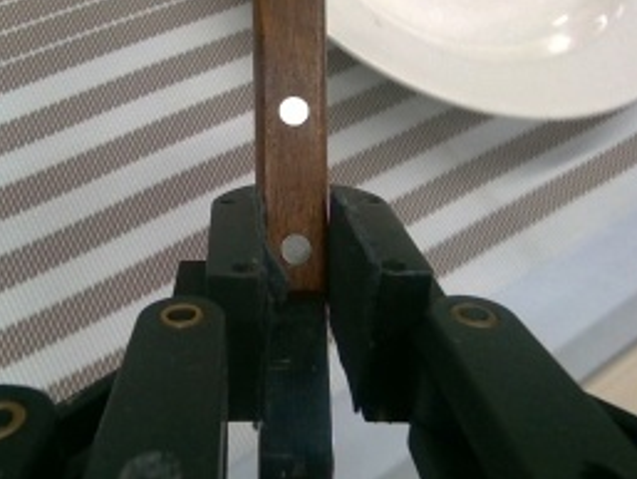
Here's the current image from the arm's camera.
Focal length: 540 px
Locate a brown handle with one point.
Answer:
(293, 127)
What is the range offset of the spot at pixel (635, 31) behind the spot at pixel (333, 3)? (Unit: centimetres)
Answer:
4.1 centimeters
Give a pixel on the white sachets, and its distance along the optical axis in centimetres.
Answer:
I don't see the white sachets anywhere in the frame.
